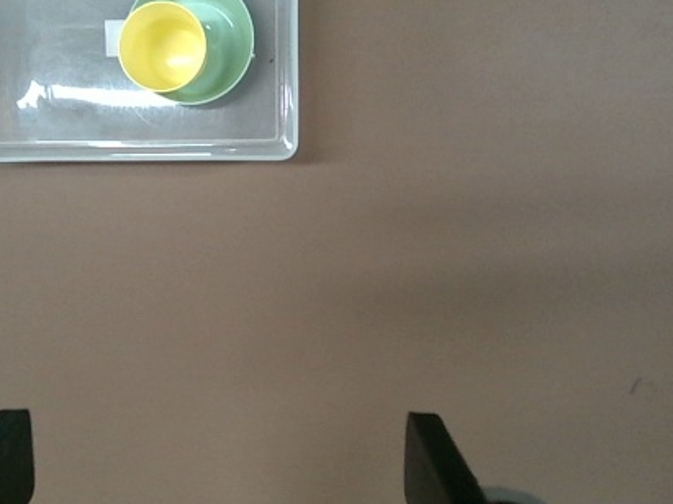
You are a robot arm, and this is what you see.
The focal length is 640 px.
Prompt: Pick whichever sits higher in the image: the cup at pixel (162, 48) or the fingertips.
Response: In the image, the cup at pixel (162, 48) appears higher than the fingertips.

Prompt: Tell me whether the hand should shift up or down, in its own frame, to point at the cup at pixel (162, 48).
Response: Shift up.

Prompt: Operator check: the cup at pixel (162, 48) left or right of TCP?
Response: Left, as far as I can tell.

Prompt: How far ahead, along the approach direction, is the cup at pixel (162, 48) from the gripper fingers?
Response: 40.8 cm.

